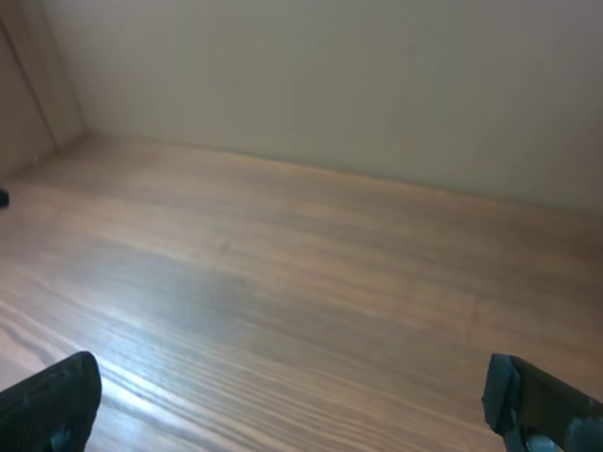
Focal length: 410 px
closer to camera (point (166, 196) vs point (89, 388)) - point (89, 388)
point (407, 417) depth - 20 inches
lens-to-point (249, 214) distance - 33 inches
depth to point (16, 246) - 31 inches
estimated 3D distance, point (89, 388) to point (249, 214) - 30 inches
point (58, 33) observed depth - 41 inches
